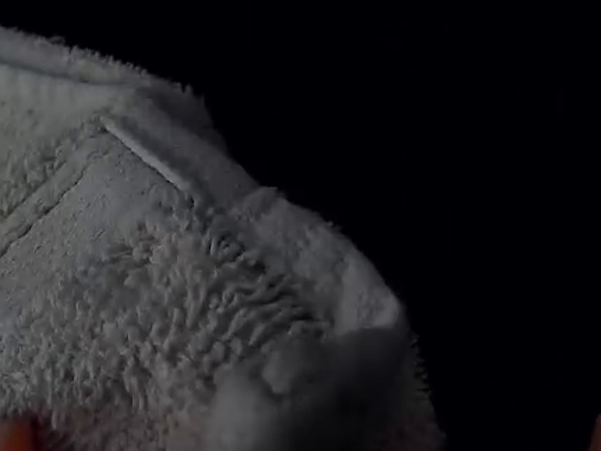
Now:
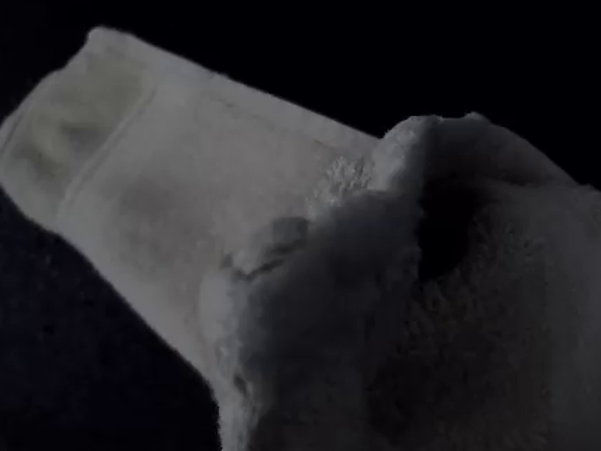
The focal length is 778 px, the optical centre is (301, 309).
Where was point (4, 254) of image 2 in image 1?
out of view
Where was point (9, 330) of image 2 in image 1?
out of view
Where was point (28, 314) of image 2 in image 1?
out of view
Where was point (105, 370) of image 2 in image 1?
out of view
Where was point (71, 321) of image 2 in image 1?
out of view
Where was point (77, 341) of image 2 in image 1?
out of view
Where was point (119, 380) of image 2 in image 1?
out of view
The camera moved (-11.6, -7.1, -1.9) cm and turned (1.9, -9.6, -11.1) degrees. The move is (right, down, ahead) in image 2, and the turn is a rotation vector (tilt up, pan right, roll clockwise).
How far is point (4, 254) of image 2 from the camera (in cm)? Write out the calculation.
In image 1: out of view, so can't triangulate
Estimated depth ≈ 37.8 cm
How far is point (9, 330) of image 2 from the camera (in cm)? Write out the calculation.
In image 1: out of view, so can't triangulate
Estimated depth ≈ 36.3 cm
